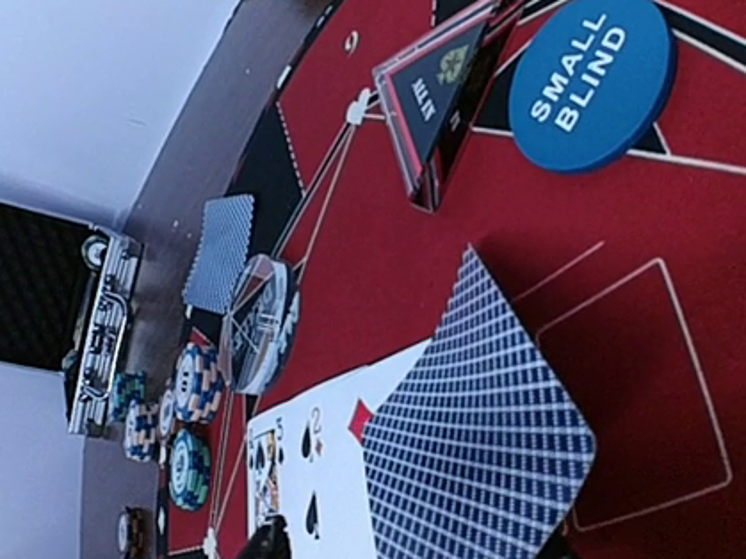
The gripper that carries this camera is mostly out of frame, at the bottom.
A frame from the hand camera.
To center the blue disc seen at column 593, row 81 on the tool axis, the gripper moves 44 millimeters right and 65 millimeters up.
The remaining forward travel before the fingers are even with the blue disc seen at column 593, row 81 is 71 millimeters.
